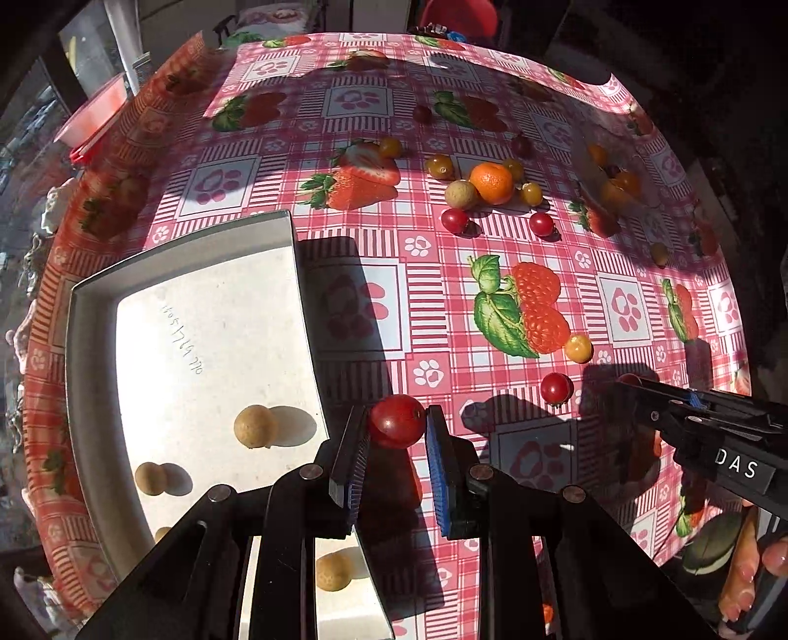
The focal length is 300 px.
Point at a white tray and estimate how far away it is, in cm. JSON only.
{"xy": [190, 332], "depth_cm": 18.0}
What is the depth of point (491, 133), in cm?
26.9
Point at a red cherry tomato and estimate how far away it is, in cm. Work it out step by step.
Location: (398, 418)
Edges: (369, 421), (425, 421)
Apparent size = 425 - 369 = 56 px
Physical size ≈ 2.1 cm
Distance from the camera = focal length × physical size / apparent size = 300 × 2.1 / 56 = 11.2 cm
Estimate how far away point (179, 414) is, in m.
0.166
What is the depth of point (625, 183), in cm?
25.1
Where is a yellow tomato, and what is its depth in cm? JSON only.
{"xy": [578, 349], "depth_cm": 19.7}
